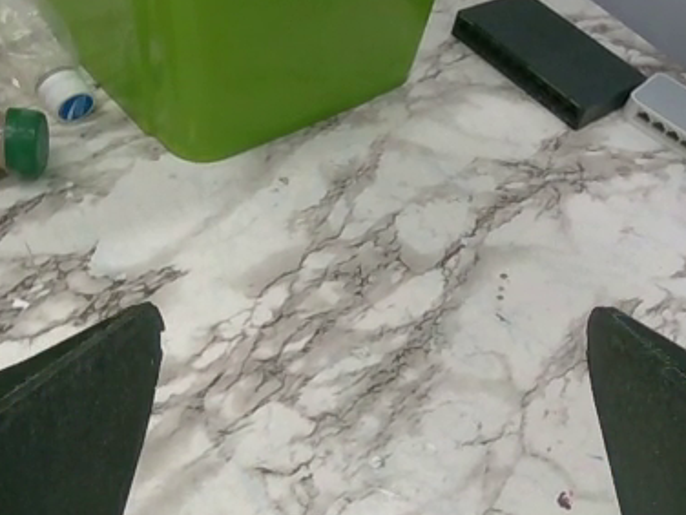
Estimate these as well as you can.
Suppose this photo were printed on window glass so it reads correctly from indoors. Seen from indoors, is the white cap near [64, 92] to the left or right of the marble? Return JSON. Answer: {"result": "left"}
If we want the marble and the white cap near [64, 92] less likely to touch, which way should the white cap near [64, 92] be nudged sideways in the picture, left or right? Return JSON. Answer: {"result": "left"}
